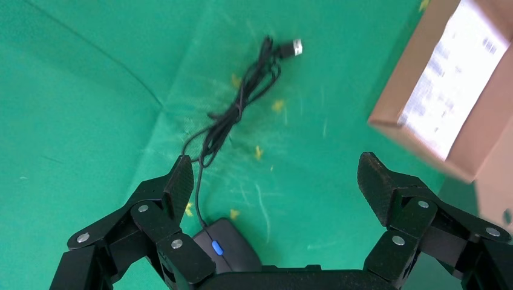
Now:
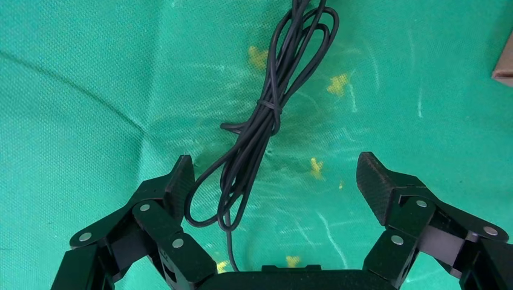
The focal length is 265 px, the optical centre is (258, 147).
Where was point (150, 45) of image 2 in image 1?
[179, 61]
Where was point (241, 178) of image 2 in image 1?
[214, 145]
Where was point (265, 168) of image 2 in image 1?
[227, 145]
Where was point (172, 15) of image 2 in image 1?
[194, 48]
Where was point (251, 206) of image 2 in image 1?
[215, 168]
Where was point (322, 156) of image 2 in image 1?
[263, 146]
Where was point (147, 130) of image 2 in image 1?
[165, 106]
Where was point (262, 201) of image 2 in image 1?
[222, 166]
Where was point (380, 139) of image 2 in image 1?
[299, 143]
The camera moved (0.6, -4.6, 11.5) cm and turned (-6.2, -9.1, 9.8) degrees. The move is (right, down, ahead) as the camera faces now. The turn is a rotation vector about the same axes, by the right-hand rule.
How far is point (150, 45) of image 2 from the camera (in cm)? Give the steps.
Match in image 1: (179, 61)
Lens distortion: small
Without the rotation = (179, 61) rotated by (6.2, 9.1, -9.8) degrees = (205, 44)
Parallax in x = 205 − 150 = 55 px
Pixels from centre = 205 − 258 = -53 px
Depth = (focal length × move right − pixels from centre × move ahead) ÷ parallax = (265 × 0.6 − (-53) × 11.5) ÷ 55 = (159 − (-609.5)) ÷ 55 = 768.5 ÷ 55 = 14.0 cm
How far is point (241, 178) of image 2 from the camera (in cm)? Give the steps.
Match in image 1: (214, 145)
Lens distortion: small
Without the rotation = (214, 145) rotated by (6.2, 9.1, -9.8) degrees = (254, 120)
Parallax in y = 120 − 178 = -58 px
Pixels from centre = 120 − 147 = -27 px
Depth = (focal length × move down − pixels from centre × move ahead) ÷ parallax = (265 × (-4.6) − (-27) × 11.5) ÷ (-58) = (-1219 − (-310.5)) ÷ (-58) = -908.5 ÷ (-58) = 15.7 cm
